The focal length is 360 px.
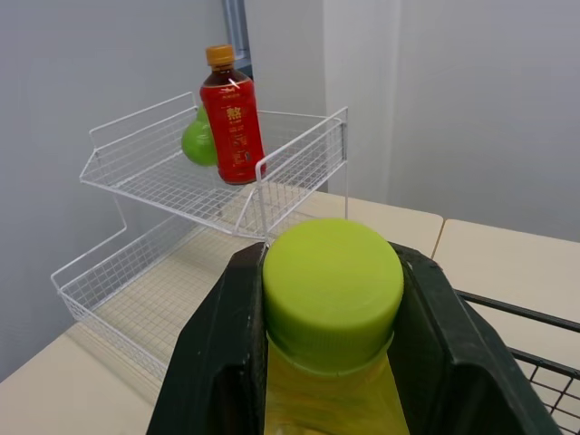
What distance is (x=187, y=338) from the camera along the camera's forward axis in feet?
0.209

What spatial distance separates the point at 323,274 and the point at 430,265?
0.079 ft

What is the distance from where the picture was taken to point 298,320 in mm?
70

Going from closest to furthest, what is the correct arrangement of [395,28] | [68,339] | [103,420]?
1. [103,420]
2. [68,339]
3. [395,28]

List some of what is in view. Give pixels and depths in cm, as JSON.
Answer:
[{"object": "green cap", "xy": [333, 290], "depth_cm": 7.2}]

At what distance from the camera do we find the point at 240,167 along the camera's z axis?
41.5cm

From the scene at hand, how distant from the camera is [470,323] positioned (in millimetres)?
62

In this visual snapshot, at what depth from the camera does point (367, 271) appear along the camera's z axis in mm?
75

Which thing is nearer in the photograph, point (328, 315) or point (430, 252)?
point (328, 315)

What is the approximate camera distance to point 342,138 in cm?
43.6

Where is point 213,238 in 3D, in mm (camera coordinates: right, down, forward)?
(-131, 34, 600)

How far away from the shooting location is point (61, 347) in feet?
1.471

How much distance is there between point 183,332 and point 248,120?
13.91 inches

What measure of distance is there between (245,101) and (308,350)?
0.348 m

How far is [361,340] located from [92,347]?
0.476 meters

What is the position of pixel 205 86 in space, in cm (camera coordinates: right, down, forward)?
(-9.2, -14.1, 38.0)

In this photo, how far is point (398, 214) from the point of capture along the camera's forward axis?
2.014ft

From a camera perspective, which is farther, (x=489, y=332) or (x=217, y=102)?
(x=217, y=102)
